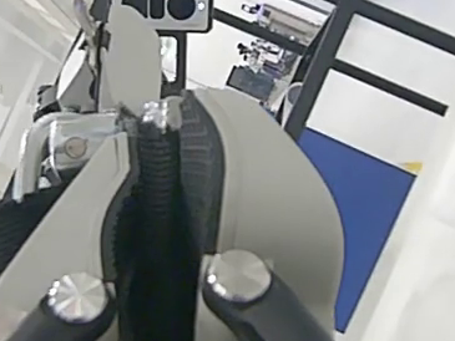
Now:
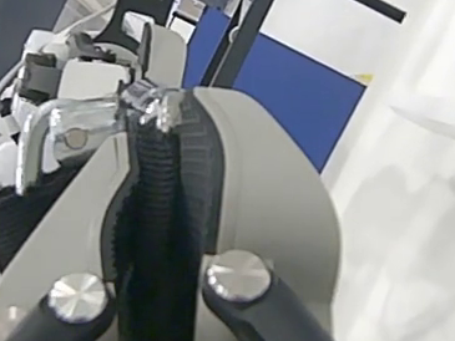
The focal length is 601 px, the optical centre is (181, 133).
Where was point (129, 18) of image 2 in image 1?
hidden
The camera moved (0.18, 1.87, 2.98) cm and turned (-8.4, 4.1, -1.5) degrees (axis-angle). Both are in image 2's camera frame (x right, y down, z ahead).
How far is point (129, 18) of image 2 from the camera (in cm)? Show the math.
In image 1: hidden, so can't triangulate
Estimated depth ≈ 34.1 cm
